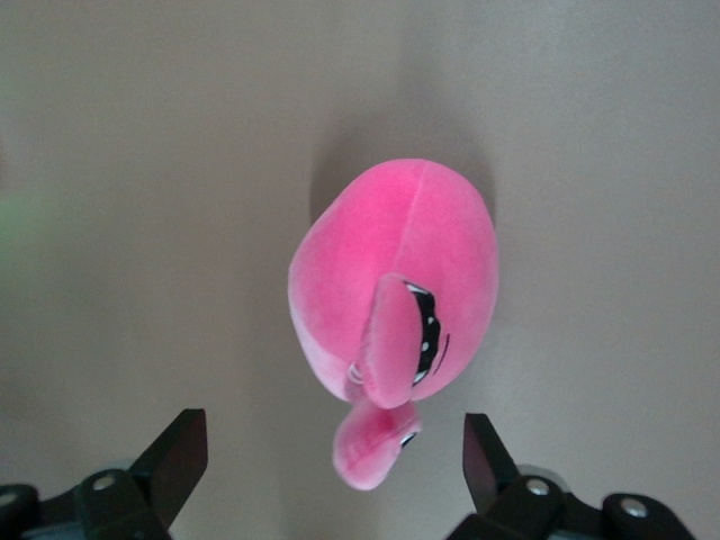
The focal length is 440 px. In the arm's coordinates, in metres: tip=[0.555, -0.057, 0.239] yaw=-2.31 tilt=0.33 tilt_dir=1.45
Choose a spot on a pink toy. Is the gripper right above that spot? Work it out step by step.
Pink toy: at (394, 286)
Where the gripper would land: (362, 388)
Gap right in the picture ~ 0.011 m
Gap up in the picture ~ 0.044 m
Picture right, in the arm's axes = (cos(yaw), sin(yaw)) = (cos(-2.31), sin(-2.31)) = (-0.674, -0.739)
Picture up, in the arm's axes = (-sin(yaw), cos(yaw)) = (0.739, -0.674)
Move = gap right * picture right + gap up * picture up = 0.011 * (-0.674, -0.739) + 0.044 * (0.739, -0.674) = (0.025, -0.038) m
Target = tip + move = (0.555, -0.057) + (0.025, -0.038) = (0.580, -0.095) m
Length of the move = sqrt(0.025**2 + (-0.038)**2) = 0.045 m
Lined up (within 0.02 m)? 0.045 >= 0.02, so no
